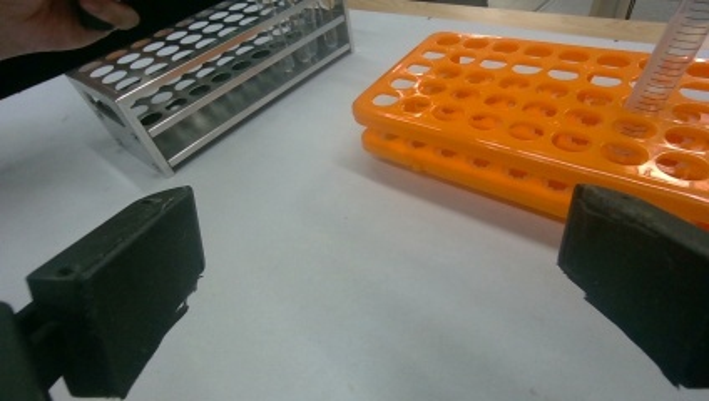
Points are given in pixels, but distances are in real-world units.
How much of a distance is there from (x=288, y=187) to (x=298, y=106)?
11.4 cm

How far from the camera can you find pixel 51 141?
14.80 inches

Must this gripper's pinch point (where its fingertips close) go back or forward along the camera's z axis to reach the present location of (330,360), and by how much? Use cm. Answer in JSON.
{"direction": "forward", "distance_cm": 6.0}

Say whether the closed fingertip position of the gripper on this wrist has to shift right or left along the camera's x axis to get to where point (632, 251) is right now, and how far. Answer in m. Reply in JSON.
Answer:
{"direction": "right", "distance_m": 0.044}

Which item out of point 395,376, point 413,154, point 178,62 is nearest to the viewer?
point 395,376

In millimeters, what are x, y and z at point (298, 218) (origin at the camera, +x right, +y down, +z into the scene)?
(-37, 12, 242)

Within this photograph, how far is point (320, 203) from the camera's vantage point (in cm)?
24.9

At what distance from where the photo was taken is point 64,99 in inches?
17.68

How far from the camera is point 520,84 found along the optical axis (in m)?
0.23

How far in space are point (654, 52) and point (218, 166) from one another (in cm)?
28.8

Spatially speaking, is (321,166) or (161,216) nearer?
(161,216)

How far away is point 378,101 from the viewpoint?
0.24 m

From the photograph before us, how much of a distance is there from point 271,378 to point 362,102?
6.69 inches

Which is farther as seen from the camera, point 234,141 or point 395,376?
point 234,141

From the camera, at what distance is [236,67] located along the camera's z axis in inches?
12.62

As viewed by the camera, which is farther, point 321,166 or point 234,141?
point 234,141

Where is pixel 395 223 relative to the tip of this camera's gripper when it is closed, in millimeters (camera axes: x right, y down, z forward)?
(17, 8, 114)

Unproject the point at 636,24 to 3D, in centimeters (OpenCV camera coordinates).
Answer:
(30.8, -19.2, 39.4)

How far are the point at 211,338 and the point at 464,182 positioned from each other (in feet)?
0.55

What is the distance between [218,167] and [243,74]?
0.09 metres

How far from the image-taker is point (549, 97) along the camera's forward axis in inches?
8.29

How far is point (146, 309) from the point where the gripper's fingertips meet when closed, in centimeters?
6.7

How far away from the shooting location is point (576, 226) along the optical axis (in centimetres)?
7.9

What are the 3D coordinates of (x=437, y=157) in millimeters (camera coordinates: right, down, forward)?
(53, -27, 229)

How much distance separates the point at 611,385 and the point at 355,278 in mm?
122

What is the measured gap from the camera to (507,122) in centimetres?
19.9

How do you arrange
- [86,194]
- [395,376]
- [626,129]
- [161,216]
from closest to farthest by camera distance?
[161,216], [395,376], [626,129], [86,194]
